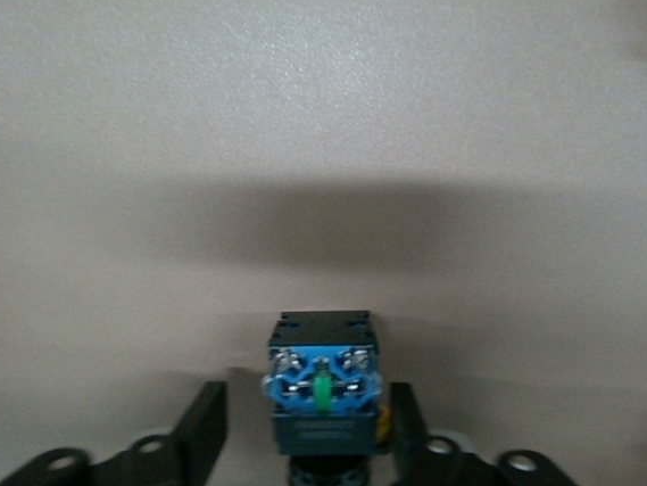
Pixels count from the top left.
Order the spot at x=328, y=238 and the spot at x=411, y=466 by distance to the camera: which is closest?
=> spot at x=411, y=466
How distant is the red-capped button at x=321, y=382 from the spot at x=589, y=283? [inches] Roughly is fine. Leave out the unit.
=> 4
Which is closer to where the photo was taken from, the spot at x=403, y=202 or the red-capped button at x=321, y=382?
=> red-capped button at x=321, y=382
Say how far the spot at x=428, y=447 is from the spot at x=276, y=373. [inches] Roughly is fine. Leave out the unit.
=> 2
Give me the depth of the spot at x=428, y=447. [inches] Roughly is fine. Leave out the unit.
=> 4
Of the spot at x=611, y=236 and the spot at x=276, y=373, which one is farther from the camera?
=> spot at x=611, y=236
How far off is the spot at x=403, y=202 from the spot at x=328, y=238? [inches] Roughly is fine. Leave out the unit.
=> 1
